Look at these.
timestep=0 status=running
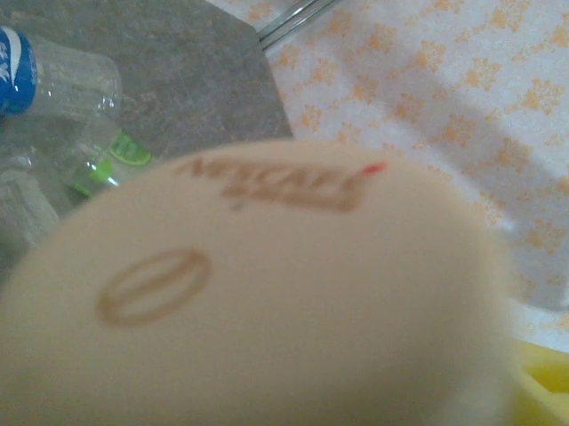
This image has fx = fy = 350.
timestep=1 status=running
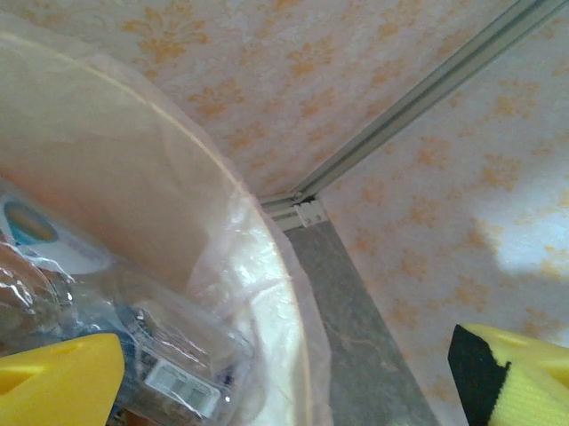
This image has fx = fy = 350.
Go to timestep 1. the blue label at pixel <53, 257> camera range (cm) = 17
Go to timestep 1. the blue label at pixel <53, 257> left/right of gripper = left
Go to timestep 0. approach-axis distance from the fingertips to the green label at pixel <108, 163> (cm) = 21
